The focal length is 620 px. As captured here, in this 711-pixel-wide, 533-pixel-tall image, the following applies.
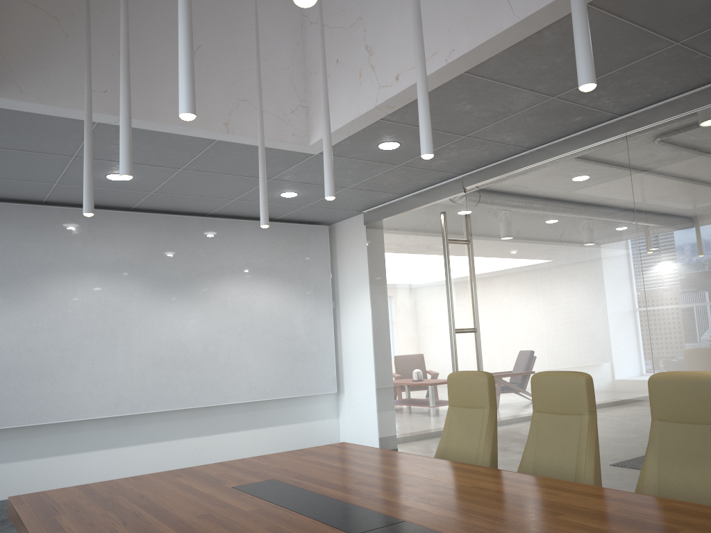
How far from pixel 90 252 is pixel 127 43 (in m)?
4.39

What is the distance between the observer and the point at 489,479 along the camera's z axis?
3252mm

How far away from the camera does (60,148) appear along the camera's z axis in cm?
540

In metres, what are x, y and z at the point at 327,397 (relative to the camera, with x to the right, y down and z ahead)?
(-0.42, 1.94, 9.11)

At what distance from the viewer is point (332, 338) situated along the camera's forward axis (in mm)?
9049

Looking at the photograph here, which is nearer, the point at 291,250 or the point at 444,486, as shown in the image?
the point at 444,486

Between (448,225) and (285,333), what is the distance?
9.39ft

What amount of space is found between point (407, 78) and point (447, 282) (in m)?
2.99

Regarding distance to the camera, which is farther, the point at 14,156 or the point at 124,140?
the point at 14,156

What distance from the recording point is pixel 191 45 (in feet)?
8.59

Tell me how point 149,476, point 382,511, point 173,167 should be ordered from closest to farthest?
point 382,511, point 149,476, point 173,167

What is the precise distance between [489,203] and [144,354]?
14.7 ft

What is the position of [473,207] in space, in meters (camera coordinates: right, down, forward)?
(1.33, -0.67, 6.94)

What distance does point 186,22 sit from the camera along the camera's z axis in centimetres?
262

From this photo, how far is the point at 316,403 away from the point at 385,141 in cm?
461

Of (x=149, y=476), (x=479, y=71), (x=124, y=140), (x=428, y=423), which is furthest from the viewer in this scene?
(x=428, y=423)

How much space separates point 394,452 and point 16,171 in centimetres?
453

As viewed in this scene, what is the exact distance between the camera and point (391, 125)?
5.33m

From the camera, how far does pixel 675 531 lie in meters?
2.27

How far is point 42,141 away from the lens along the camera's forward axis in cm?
522

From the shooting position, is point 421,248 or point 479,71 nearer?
point 479,71

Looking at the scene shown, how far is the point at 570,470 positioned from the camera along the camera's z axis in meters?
3.64

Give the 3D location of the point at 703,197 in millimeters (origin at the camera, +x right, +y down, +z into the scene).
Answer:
(2748, -545, 4859)
